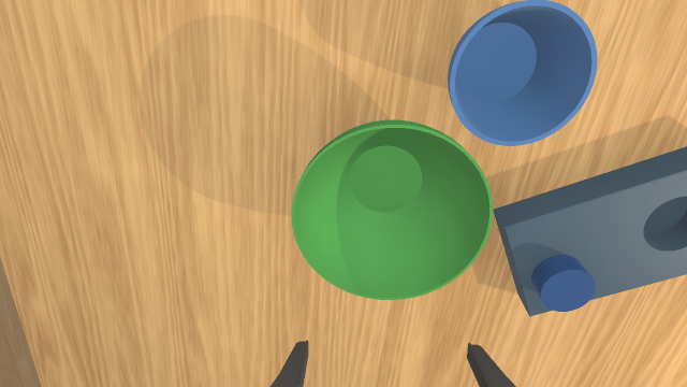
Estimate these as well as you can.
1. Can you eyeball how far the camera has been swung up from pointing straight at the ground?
26°
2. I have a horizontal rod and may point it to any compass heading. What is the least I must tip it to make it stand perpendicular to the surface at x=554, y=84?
15°
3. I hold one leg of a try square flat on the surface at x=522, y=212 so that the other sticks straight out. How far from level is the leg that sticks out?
0°
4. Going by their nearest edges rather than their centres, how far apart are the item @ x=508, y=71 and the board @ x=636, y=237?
0.052 metres
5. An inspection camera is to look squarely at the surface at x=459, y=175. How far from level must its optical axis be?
29°
